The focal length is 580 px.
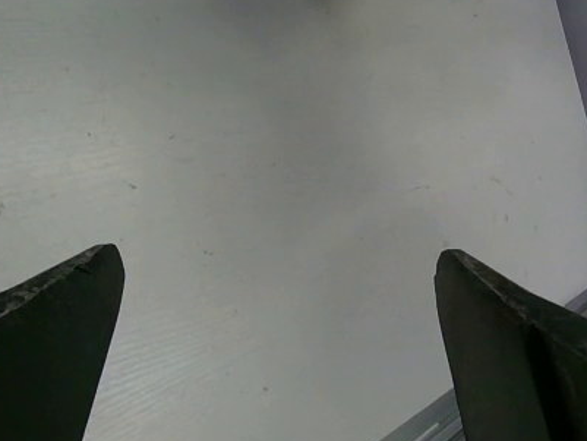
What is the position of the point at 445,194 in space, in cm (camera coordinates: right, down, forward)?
(12.6, -2.2, 47.5)

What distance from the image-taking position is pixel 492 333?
0.351 feet

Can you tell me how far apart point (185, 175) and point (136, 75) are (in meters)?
0.060

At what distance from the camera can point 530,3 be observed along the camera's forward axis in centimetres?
62.3

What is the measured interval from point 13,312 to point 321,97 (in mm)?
323

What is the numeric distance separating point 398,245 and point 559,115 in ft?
1.072

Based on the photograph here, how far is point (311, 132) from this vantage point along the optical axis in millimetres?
387

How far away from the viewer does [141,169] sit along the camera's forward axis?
30.6cm

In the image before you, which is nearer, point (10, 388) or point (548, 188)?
point (10, 388)

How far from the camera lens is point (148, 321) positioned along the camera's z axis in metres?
0.298

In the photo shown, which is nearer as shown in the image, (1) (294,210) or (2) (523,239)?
(1) (294,210)

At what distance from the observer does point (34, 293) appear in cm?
10.7

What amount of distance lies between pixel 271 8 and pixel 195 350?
0.225 m

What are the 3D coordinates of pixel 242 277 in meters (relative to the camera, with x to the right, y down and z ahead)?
(-0.030, 0.033, 0.338)

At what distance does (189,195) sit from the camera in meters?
0.322

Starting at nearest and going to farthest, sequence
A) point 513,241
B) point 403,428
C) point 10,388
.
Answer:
1. point 10,388
2. point 403,428
3. point 513,241

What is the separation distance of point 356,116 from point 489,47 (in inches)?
8.68

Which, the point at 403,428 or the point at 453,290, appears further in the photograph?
the point at 403,428

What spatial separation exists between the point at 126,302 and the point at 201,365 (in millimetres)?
55

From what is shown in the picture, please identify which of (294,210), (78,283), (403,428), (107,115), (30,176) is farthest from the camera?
(403,428)

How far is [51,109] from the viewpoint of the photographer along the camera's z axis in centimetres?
28.0

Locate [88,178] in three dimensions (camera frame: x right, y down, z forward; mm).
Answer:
(-102, -21, 287)

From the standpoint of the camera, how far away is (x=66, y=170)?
11.04 inches
